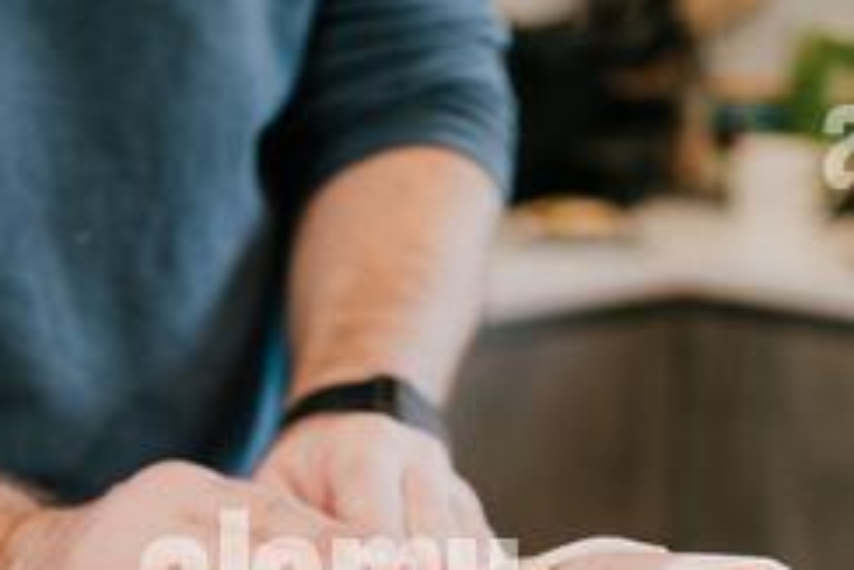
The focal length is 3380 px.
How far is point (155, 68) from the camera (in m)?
1.53
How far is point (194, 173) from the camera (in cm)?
156.2
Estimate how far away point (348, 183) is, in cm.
164.9
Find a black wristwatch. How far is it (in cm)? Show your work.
Position in the image: (372, 400)
Edges: (292, 403), (442, 414)
Size in the image = sqrt((442 - 292)^2 + (414 - 403)^2) = 150 px
True size: about 6.5 cm
Depth = focal length * true size / size in the image = 3380 * 6.5 / 150 = 146.5 cm
